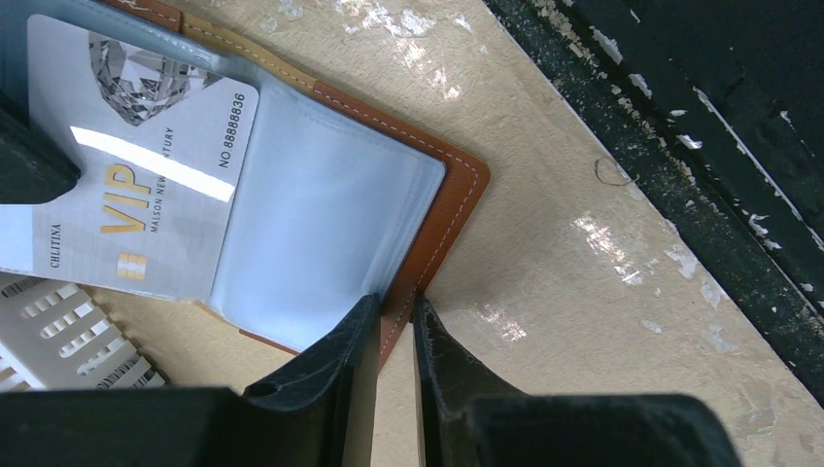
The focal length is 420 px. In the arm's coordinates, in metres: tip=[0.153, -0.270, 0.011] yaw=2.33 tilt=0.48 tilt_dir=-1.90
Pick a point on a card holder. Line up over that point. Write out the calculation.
Card holder: pixel (356, 199)
Going straight down, the gripper lands at: (396, 305)
Error right in the image ≈ -0.011 m
Error up in the image ≈ 0.041 m
Image right, in the arm's axes = (cos(yaw), sin(yaw)) = (cos(2.33), sin(2.33)) = (-0.688, 0.725)
Image up, in the arm's axes = (-sin(yaw), cos(yaw)) = (-0.725, -0.688)
Move = error right × image right + error up × image up = -0.011 × (-0.688, 0.725) + 0.041 × (-0.725, -0.688) = (-0.022, -0.036) m
Target = tip + move = (0.153, -0.270) + (-0.022, -0.036) = (0.131, -0.306) m
Distance to move = √((-0.022)² + (-0.036)²) = 0.042 m
Lined up before moving (within 0.02 m)? 0.042 ≥ 0.02, so no
